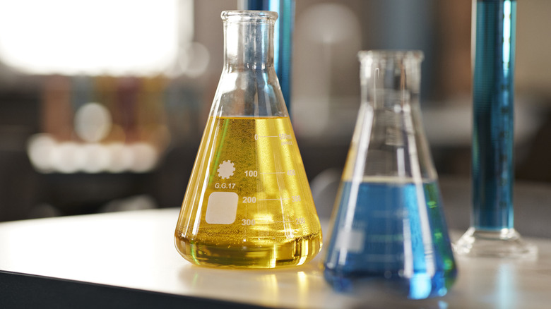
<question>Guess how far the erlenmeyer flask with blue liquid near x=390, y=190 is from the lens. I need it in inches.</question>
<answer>I'd say 25.6 inches.</answer>
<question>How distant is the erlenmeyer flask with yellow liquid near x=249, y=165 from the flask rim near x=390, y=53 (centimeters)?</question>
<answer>Estimated: 14.5 centimeters.</answer>
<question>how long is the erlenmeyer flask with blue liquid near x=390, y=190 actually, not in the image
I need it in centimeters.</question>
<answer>About 14.6 centimeters, I think.</answer>
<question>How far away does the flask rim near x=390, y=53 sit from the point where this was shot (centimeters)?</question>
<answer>Close to 65.1 centimeters.</answer>
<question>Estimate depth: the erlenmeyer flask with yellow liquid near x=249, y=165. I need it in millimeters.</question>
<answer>That's 745 millimeters.</answer>
